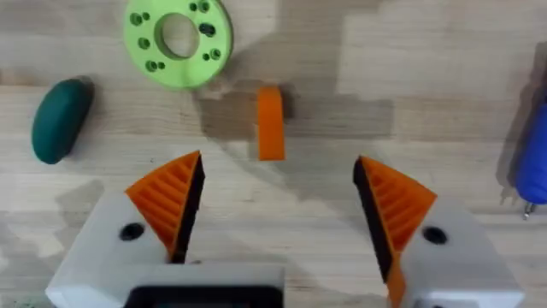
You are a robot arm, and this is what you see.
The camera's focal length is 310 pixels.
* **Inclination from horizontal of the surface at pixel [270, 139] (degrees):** 42 deg
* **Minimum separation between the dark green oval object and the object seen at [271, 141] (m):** 0.155 m
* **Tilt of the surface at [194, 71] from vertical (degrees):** 88 deg
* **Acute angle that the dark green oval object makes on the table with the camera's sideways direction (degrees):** 59 deg
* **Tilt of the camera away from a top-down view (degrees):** 22 deg
